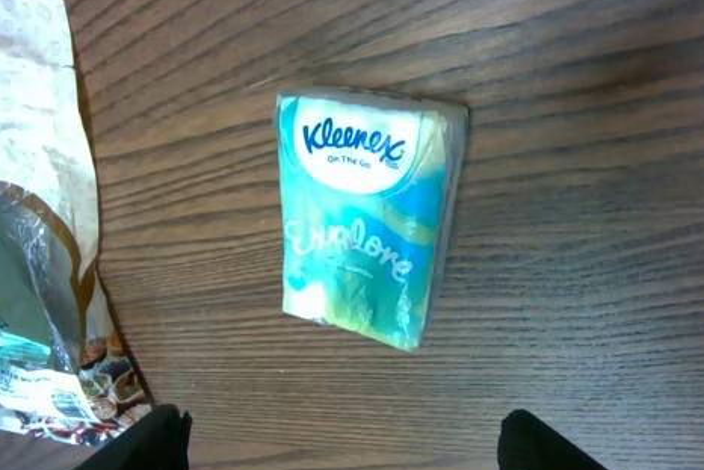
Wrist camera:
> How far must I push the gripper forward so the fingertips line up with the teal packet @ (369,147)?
Roughly 5.9 centimetres ahead of the tips.
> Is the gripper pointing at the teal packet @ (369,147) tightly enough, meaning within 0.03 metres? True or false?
false
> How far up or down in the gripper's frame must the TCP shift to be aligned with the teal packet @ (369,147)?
The gripper should go 4.2 centimetres up.
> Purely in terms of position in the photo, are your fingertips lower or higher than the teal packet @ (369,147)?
The fingertips are lower in the photo.
